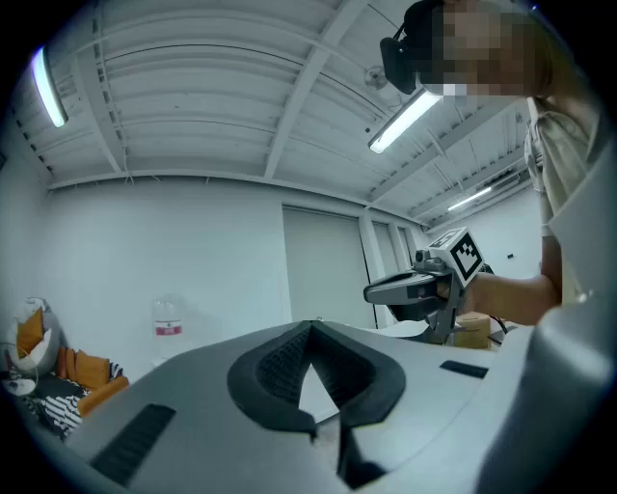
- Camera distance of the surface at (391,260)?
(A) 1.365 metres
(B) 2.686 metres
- (B)
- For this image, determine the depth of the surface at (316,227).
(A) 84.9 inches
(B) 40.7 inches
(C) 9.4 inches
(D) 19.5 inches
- (A)
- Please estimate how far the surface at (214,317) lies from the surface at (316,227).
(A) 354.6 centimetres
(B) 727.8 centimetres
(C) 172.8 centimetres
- (C)
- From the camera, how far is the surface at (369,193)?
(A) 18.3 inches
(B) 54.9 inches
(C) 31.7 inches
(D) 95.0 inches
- (D)
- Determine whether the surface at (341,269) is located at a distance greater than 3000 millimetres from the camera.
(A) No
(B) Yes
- (A)
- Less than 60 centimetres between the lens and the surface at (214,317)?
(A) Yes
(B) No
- (B)
